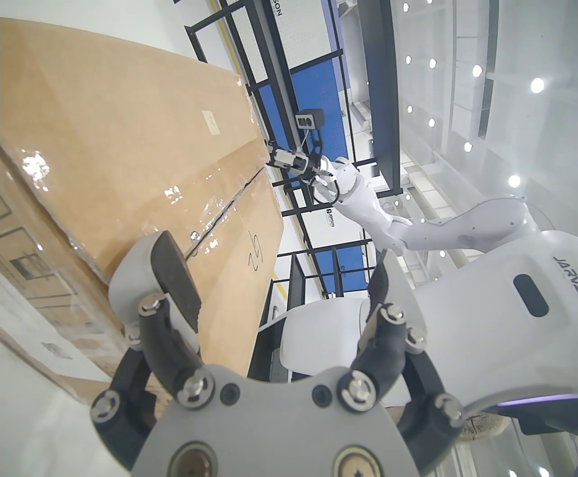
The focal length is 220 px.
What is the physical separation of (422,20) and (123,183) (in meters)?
7.053

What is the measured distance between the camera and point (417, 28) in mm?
4365

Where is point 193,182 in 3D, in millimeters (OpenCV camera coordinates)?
(-62, -44, 159)

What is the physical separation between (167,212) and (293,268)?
5.174ft

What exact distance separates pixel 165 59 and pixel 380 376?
0.731 ft

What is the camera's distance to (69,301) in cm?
8.9

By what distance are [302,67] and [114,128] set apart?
9.733 ft

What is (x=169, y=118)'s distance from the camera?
0.143 meters

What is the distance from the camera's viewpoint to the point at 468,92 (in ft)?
13.259

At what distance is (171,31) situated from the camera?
405 mm

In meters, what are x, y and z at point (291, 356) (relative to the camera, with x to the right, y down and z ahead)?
(0.032, 0.251, 0.473)

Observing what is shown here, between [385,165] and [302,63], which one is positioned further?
[302,63]

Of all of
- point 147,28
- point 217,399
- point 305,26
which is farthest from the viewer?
point 305,26

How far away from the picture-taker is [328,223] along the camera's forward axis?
3.623 metres

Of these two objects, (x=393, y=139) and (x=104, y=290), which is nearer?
(x=104, y=290)

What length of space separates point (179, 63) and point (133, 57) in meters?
0.060

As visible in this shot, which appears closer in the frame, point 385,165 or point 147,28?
point 147,28

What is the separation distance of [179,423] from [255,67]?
3.166m

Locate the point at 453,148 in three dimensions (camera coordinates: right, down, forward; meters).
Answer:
(4.030, -2.128, 4.708)

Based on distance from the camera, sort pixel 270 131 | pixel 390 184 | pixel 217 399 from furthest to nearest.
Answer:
pixel 270 131, pixel 390 184, pixel 217 399

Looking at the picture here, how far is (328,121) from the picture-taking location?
268.1 centimetres

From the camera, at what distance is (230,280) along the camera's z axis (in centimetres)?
19.5

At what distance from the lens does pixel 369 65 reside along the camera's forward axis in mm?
751
